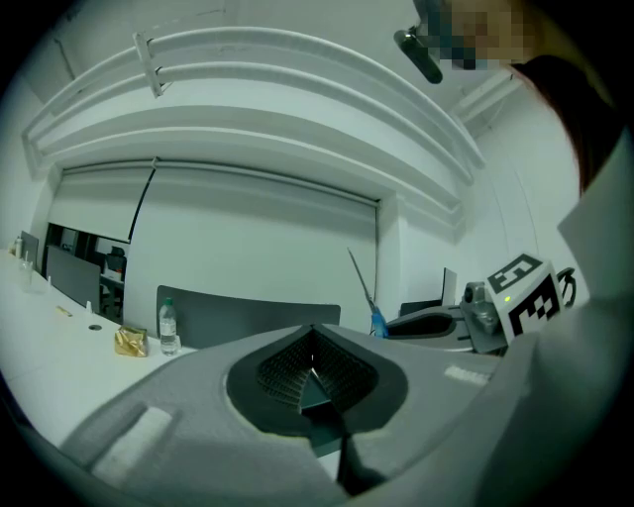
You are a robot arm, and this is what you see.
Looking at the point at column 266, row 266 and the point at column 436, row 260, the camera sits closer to the point at column 266, row 266.
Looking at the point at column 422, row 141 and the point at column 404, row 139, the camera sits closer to the point at column 422, row 141.
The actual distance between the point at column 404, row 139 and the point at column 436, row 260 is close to 44.5 in.
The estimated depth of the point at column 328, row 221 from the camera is 40.6 in.
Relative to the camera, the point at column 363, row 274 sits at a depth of 41.4 in.
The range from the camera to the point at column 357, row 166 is 36.4 in.
